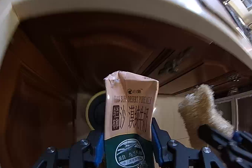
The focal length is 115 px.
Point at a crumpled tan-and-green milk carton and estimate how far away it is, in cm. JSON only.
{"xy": [130, 126], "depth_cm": 10.0}
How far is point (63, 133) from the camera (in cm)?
43.0
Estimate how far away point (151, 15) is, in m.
0.13
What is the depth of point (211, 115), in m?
0.10
